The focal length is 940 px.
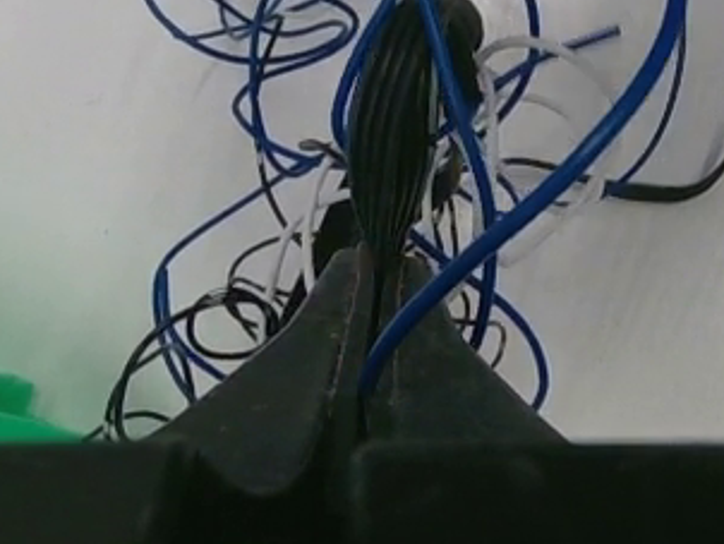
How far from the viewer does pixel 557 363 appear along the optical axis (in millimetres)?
295

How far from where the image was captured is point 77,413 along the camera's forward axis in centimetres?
31.7

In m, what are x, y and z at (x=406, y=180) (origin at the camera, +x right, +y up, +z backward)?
(0.006, 0.013, -0.131)

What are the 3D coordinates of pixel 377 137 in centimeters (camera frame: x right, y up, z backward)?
(0.2, 1.9, -13.0)

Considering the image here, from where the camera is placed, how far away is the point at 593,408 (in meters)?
0.292

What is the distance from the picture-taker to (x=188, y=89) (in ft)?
1.059

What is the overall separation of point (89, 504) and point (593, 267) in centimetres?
27.5

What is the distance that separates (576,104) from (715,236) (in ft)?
0.201

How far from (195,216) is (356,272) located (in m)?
0.195

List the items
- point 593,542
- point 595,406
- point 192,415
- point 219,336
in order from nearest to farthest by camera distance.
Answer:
point 593,542 < point 192,415 < point 595,406 < point 219,336

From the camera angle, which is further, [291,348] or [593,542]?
[291,348]

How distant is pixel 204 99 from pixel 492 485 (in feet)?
0.990

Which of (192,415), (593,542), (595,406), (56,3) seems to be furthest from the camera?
(56,3)

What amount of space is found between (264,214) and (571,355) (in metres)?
0.110

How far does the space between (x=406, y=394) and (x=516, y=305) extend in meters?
0.214

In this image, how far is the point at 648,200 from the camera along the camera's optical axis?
29.5 centimetres

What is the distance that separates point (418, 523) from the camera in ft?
0.107

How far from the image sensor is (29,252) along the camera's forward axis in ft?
1.067

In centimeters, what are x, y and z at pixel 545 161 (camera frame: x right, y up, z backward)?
(6.0, 3.6, -30.1)

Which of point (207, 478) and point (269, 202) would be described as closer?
point (207, 478)

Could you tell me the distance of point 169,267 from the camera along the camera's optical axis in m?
0.318

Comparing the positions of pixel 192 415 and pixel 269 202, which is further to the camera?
pixel 269 202

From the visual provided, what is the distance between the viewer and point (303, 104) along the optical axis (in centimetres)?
31.6
